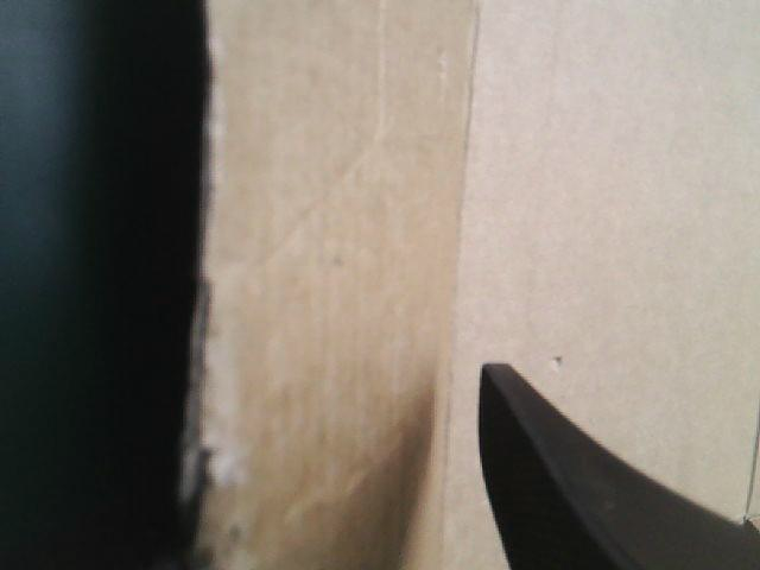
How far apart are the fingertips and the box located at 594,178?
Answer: 0.105 m
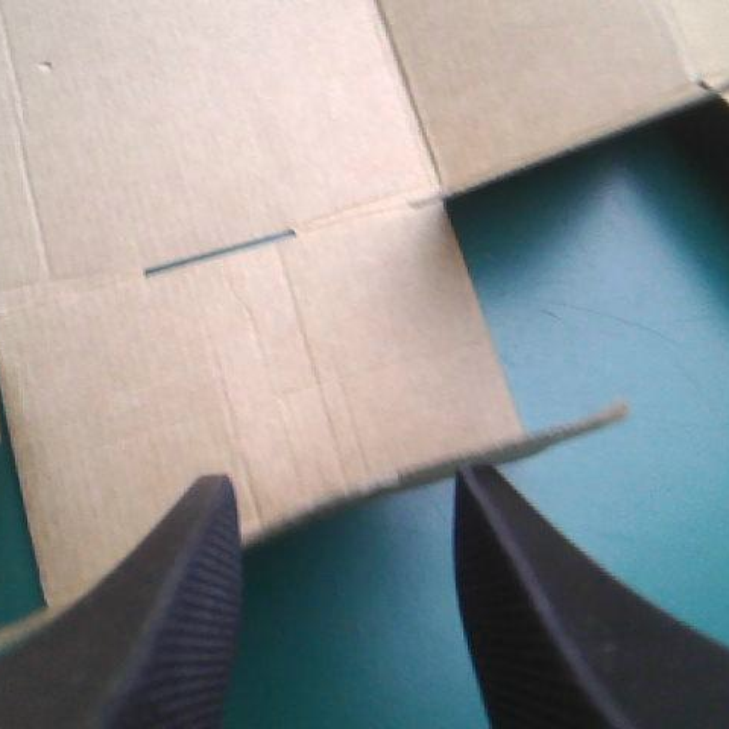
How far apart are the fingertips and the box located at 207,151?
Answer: 0.210 m
